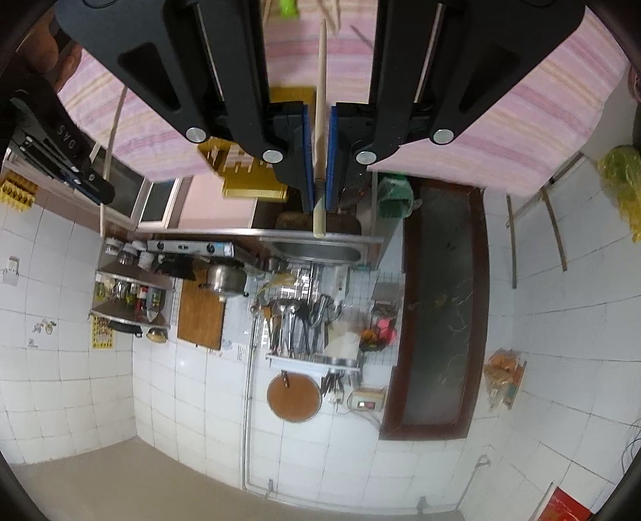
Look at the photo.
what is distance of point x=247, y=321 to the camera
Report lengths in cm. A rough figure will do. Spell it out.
one hundred sixty-three centimetres
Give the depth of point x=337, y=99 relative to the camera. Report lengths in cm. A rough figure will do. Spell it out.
thirty-two centimetres
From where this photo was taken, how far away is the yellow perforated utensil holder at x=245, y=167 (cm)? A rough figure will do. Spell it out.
thirty-six centimetres
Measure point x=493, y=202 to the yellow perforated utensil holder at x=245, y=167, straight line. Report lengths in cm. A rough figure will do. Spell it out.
one hundred eighty-nine centimetres
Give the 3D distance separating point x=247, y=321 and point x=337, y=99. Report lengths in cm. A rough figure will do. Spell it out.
one hundred fifty-five centimetres
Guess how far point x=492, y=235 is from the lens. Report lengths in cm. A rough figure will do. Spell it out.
one hundred forty-eight centimetres
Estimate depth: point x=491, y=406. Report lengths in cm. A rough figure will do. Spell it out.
one hundred twenty-one centimetres
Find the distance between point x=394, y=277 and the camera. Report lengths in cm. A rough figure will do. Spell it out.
one hundred fifty-three centimetres
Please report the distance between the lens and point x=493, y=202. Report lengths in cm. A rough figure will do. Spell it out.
one hundred fifty-two centimetres
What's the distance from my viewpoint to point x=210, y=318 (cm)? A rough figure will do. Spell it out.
one hundred sixty-six centimetres
